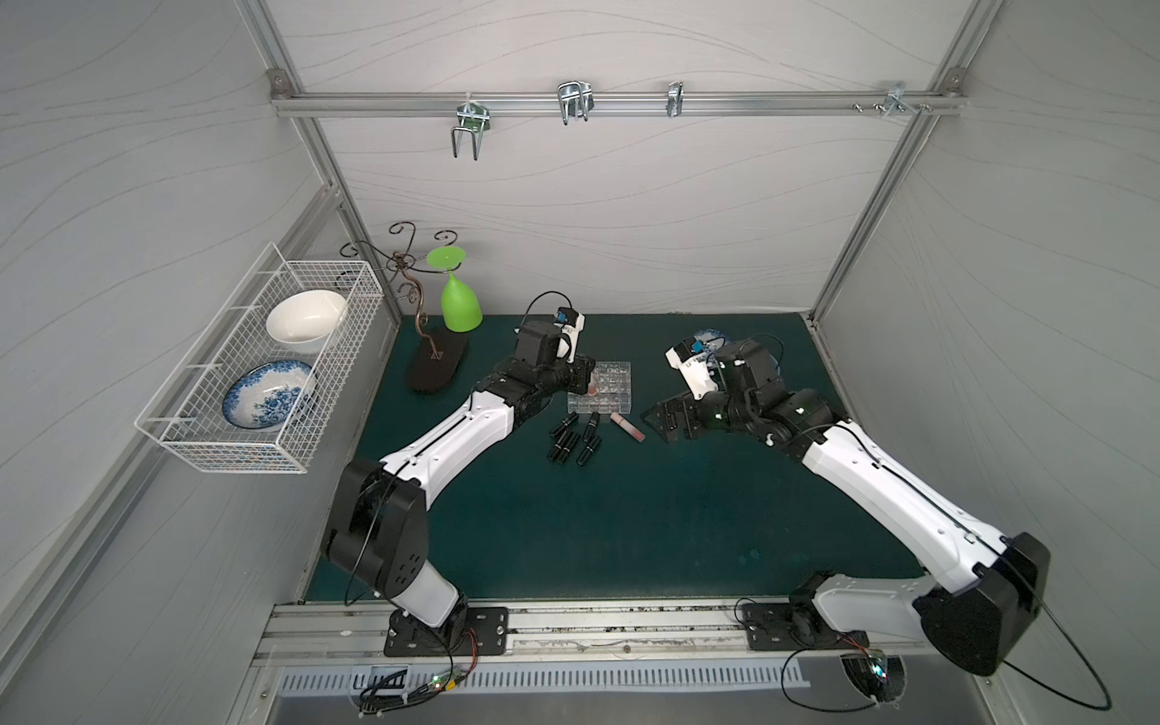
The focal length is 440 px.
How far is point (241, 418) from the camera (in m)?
0.627
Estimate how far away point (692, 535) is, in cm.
85.6
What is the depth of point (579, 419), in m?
1.015
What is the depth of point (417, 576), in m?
0.483
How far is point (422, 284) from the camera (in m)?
0.977
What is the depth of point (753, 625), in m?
0.751
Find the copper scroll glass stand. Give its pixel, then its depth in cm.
(435, 365), 111.4 cm
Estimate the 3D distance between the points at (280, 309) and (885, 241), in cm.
123.4
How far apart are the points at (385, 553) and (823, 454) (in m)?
0.478
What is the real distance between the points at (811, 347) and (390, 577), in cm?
111.4
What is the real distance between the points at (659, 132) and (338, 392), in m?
0.764
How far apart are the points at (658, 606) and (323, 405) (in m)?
0.645
